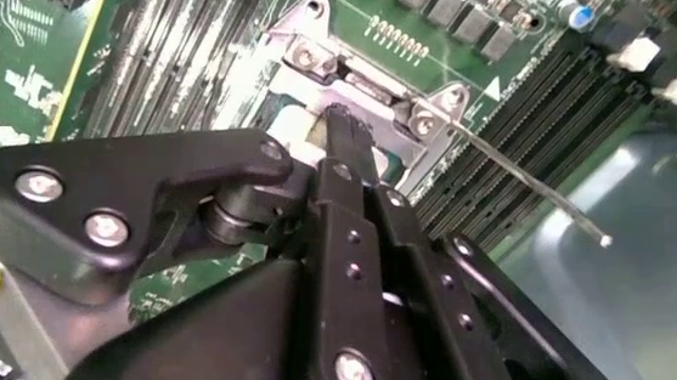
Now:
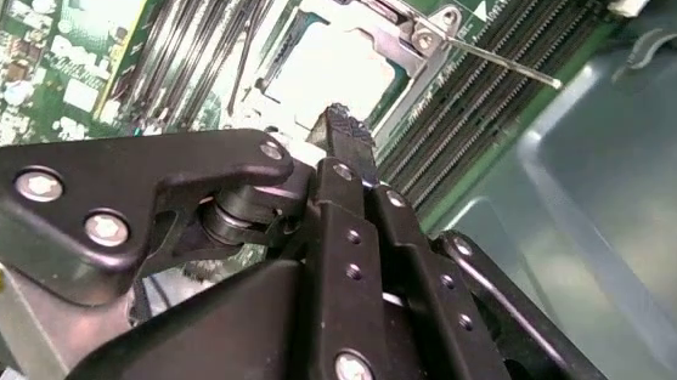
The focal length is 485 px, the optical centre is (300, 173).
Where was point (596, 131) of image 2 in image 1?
[634, 239]
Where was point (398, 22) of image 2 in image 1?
[391, 103]
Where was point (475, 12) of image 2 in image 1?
[487, 90]
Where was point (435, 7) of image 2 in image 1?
[438, 85]
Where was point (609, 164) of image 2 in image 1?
[655, 290]
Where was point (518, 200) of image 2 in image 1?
hidden
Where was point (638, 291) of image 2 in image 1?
out of view
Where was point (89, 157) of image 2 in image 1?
on the gripper
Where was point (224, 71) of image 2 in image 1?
hidden
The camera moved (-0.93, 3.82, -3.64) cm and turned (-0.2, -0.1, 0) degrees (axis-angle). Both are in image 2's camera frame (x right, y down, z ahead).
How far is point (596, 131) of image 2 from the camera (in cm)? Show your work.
Same point in image 1: (634, 239)
Lens distortion: small
Corrected for the turn = (634, 239) rotated by (0.2, 0.1, 0) degrees = (635, 237)
Disparity in y = 237 - 131 = 106 px
Pixels from centre = 237 - 173 = 64 px
Depth = (focal length * move down - pixels from centre * move ahead) / disparity = (485 * 3.82 - 64 * (-3.64)) / 106 = (1852.7 - (-232.96)) / 106 = 2085.66 / 106 = 19.7 cm
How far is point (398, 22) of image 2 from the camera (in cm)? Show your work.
Same point in image 1: (391, 103)
Lens distortion: small
Corrected for the turn = (391, 103) rotated by (0.2, 0.1, 0) degrees = (392, 101)
Disparity in y = 101 - 22 = 79 px
Pixels from centre = 101 - 173 = -72 px
Depth = (focal length * move down - pixels from centre * move ahead) / disparity = (485 * 3.82 - (-72) * (-3.64)) / 79 = (1852.7 - 262.08) / 79 = 1590.62 / 79 = 20.1 cm
